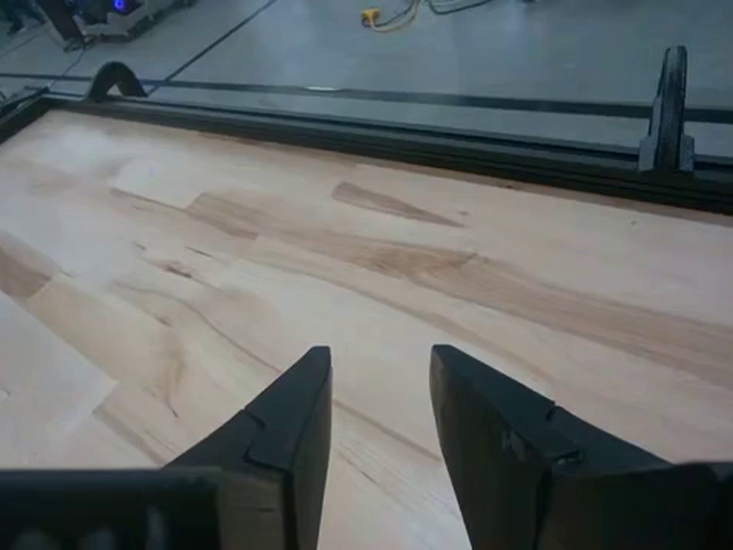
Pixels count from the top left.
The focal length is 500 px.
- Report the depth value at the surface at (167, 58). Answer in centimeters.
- roughly 320.7 cm
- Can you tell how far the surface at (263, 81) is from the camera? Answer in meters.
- roughly 2.615 m
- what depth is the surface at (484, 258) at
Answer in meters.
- roughly 0.273 m
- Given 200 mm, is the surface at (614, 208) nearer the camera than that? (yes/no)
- no
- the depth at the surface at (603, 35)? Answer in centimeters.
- roughly 204.2 cm
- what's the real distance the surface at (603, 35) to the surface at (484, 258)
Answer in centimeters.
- roughly 219.7 cm
